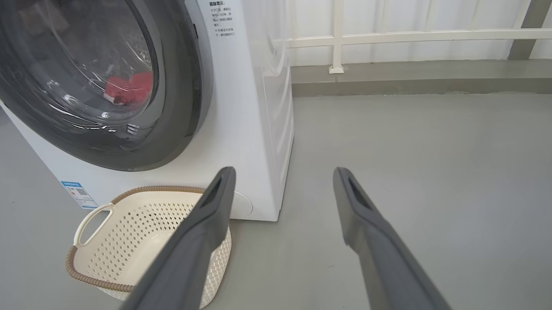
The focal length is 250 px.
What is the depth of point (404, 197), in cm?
69.0
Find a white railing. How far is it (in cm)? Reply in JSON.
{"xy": [338, 40], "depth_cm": 125.0}
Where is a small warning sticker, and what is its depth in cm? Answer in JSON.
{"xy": [73, 187], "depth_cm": 67.4}
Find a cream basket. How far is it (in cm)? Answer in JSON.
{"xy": [109, 260], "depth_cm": 55.2}
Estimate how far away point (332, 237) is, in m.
0.61
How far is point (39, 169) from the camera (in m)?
0.99
